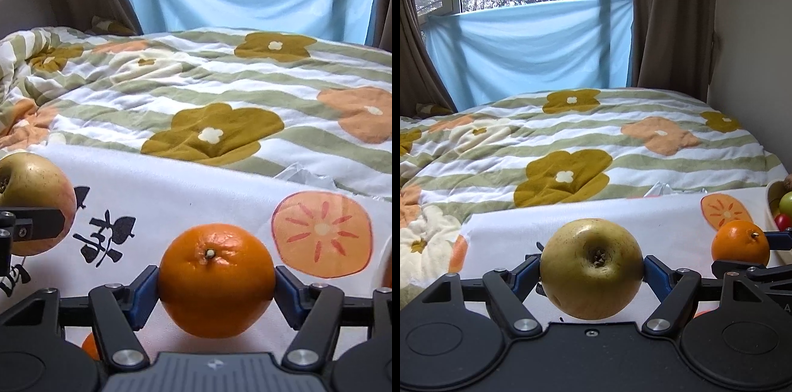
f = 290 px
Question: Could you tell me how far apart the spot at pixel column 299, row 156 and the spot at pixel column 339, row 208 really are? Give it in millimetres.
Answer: From the spot at pixel column 299, row 156 to the spot at pixel column 339, row 208 it is 322 millimeters.

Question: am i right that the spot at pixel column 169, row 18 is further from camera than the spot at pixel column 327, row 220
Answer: Yes.

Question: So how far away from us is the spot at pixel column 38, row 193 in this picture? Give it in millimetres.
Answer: From the lens, the spot at pixel column 38, row 193 is about 160 millimeters away.

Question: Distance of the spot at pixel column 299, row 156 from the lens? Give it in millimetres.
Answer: The spot at pixel column 299, row 156 sits 523 millimeters from the camera.

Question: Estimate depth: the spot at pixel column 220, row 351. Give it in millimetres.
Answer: From where the picture was taken, the spot at pixel column 220, row 351 is about 158 millimeters away.

